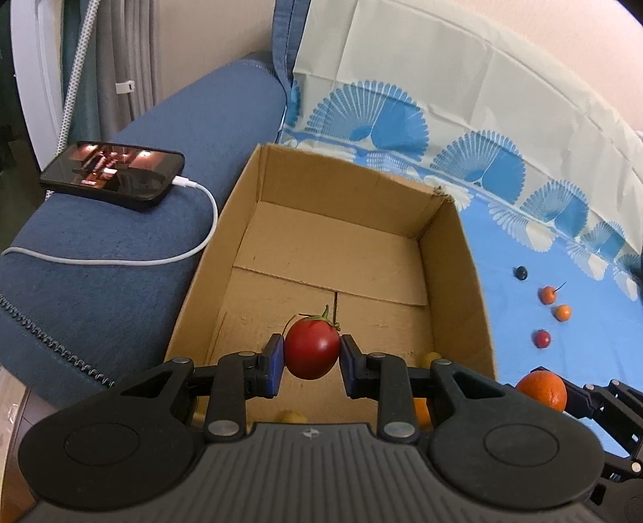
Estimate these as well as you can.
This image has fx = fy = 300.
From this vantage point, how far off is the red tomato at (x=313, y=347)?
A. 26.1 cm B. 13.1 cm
B.

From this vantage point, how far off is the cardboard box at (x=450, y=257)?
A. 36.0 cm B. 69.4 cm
A.

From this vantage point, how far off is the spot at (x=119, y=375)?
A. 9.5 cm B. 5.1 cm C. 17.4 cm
C.

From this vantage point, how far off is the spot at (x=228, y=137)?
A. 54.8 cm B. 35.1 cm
B.

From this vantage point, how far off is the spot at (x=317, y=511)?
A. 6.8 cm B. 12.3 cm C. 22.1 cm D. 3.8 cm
D.

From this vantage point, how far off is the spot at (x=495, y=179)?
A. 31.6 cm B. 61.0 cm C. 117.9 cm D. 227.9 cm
B.

